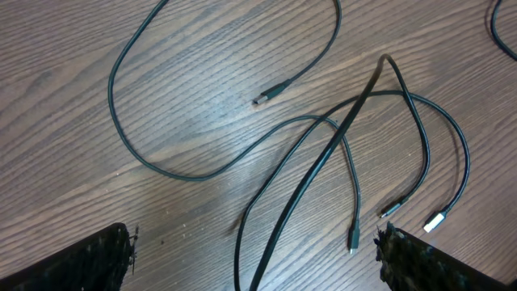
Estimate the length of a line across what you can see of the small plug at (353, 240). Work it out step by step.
Real span: about 4.0 cm
Edges: (352, 254), (355, 220)
Span in the image = sqrt((355 - 352)^2 + (254 - 220)^2) = 34 px
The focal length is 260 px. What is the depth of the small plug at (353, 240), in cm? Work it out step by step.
Depth = focal length * real span / span in the image = 260 * 4.0 / 34 = 30.6 cm
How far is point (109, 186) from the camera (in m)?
0.27
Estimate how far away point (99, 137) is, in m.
0.27
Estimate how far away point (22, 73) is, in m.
0.26
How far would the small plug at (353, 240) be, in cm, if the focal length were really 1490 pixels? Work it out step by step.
Depth = focal length * real span / span in the image = 1490 * 4.0 / 34 = 175.3 cm
